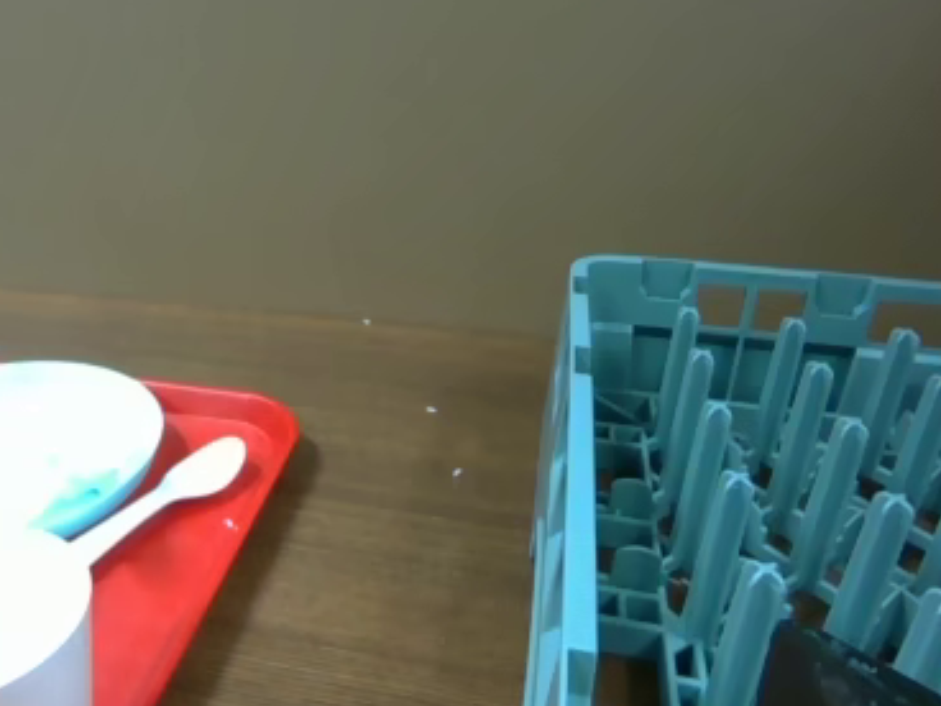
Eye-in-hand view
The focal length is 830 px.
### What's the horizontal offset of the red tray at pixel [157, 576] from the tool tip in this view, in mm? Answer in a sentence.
Compared with the fingertips, the red tray sits off to the side by 97 mm left.

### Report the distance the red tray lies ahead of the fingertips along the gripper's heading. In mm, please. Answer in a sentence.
The approach-axis offset between the TCP and the red tray is 235 mm.

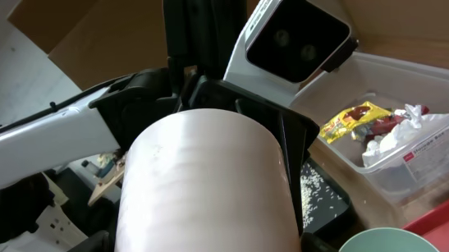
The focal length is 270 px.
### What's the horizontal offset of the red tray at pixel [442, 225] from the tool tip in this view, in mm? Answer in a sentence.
Compared with the fingertips, the red tray sits off to the side by 300 mm right.

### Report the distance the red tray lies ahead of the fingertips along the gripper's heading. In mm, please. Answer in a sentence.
The approach-axis offset between the TCP and the red tray is 192 mm.

